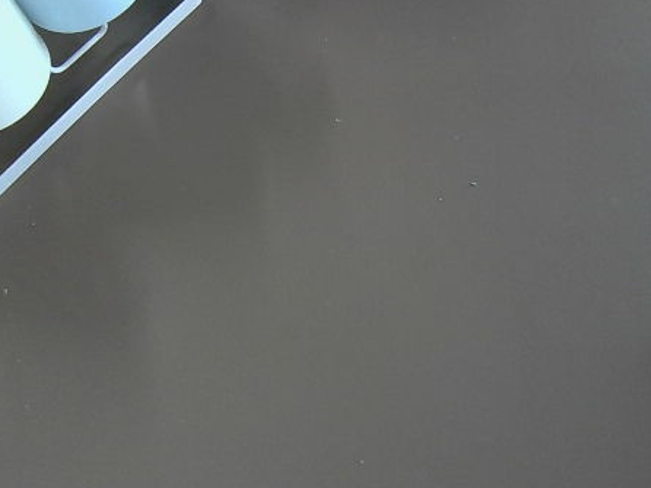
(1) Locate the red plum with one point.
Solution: Not in frame.
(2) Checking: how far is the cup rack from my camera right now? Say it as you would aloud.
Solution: Forty-two centimetres.
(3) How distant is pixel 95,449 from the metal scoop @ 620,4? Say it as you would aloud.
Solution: Not in this picture.
